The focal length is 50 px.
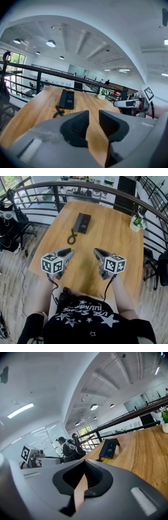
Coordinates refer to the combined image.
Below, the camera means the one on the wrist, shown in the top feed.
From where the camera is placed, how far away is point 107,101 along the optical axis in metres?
0.739

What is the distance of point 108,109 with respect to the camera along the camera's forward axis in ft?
1.671

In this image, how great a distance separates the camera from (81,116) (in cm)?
8.5

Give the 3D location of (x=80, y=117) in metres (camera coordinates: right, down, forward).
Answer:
(-0.009, 0.063, 0.082)

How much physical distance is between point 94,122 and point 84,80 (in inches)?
26.09

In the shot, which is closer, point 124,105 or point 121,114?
point 121,114

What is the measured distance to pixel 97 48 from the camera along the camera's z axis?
2.552 meters

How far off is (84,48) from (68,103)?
3.662 metres

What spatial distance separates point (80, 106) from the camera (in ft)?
1.597

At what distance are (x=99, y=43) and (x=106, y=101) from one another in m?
2.760

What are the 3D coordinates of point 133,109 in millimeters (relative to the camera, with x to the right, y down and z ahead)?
(193, 105, 126)

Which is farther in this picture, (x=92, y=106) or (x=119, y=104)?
(x=92, y=106)

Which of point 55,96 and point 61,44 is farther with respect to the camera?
point 61,44

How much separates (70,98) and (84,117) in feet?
1.164

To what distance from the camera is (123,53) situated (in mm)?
1014

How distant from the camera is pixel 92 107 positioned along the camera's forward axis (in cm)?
51.7

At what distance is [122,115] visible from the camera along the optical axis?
58 millimetres
